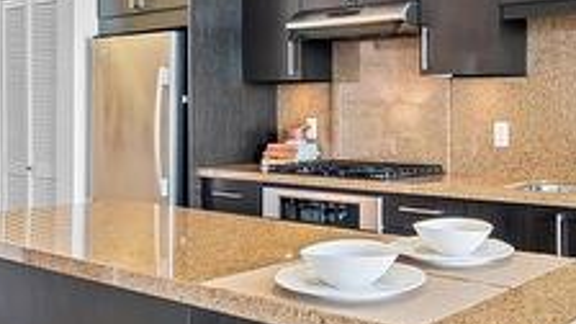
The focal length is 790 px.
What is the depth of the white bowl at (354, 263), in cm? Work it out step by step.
Edge pixels: (299, 256), (398, 256)
Physical size ≈ 17.3 cm
Size in the image = 398 - 299 = 99 px
Depth = focal length * physical size / size in the image = 790 * 17.3 / 99 = 138.1 cm
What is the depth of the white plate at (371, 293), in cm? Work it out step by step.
Edge pixels: (274, 282), (426, 281)
Physical size ≈ 28.0 cm
Size in the image = sqrt((426 - 274)^2 + (282 - 281)^2) = 152 px
Depth = focal length * physical size / size in the image = 790 * 28.0 / 152 = 145.5 cm
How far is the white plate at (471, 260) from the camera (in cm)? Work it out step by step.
Edge pixels: (400, 253), (514, 253)
Physical size ≈ 24.8 cm
Size in the image = 514 - 400 = 114 px
Depth = focal length * physical size / size in the image = 790 * 24.8 / 114 = 171.9 cm
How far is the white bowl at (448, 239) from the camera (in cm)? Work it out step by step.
Edge pixels: (413, 228), (493, 228)
Physical size ≈ 17.2 cm
Size in the image = 493 - 413 = 80 px
Depth = focal length * physical size / size in the image = 790 * 17.2 / 80 = 169.8 cm
